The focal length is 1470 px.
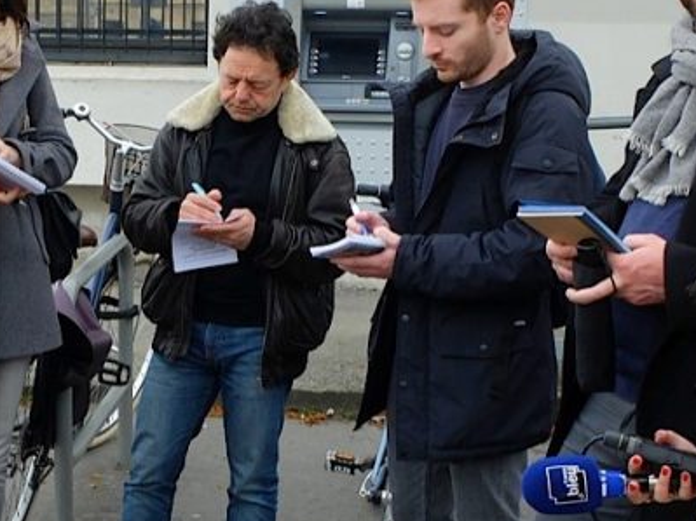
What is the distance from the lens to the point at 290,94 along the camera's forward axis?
4190mm

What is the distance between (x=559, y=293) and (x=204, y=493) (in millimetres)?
2165

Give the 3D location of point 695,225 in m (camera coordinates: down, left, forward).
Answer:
(-0.06, -0.60, 2.65)

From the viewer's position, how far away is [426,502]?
3.65 metres

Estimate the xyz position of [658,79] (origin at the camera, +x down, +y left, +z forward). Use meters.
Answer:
(-0.35, -0.60, 2.98)

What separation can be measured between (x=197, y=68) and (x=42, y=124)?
521 centimetres

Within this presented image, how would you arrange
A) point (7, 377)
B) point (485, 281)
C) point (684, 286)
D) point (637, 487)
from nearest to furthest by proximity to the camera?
point (637, 487) → point (684, 286) → point (485, 281) → point (7, 377)

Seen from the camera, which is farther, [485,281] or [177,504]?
[177,504]

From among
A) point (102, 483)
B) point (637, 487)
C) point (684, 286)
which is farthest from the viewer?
point (102, 483)

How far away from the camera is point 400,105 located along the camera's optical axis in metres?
3.61

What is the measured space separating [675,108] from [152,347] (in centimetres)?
195

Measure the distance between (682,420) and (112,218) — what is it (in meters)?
2.94

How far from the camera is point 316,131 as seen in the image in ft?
13.7

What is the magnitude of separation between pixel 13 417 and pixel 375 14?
541 cm

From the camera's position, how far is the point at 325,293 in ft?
14.0

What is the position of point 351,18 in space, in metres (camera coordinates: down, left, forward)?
(-1.47, -0.01, 9.04)

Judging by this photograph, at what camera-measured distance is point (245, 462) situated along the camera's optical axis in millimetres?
4229

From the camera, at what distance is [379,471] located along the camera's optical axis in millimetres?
5204

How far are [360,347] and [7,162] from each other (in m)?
4.19

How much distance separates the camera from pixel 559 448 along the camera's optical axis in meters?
3.06

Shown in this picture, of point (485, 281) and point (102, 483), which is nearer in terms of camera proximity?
point (485, 281)

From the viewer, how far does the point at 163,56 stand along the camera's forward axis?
935 cm
